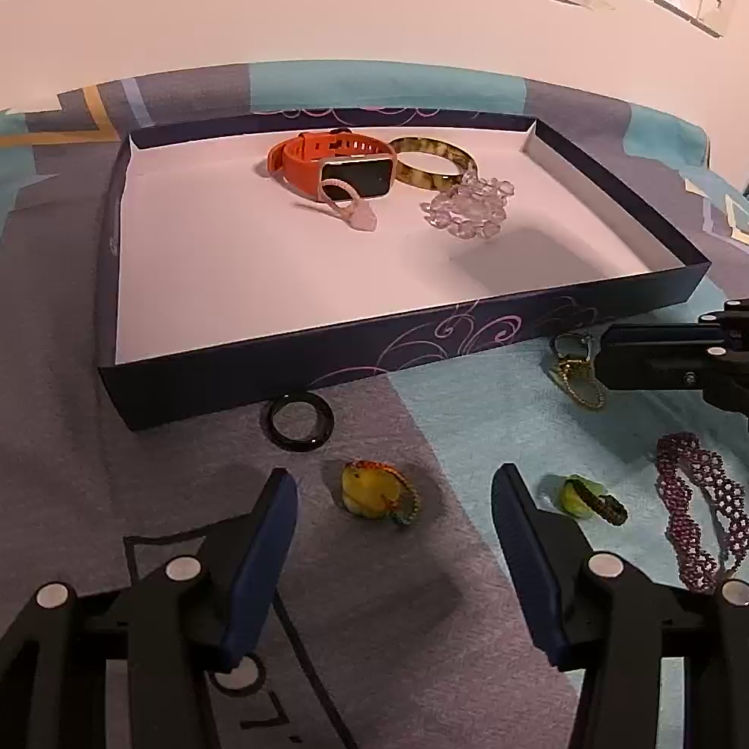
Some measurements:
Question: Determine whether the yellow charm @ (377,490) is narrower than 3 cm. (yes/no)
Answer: yes

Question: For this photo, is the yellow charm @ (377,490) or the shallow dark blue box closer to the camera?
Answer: the yellow charm

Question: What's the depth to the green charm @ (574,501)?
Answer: 14.2 cm

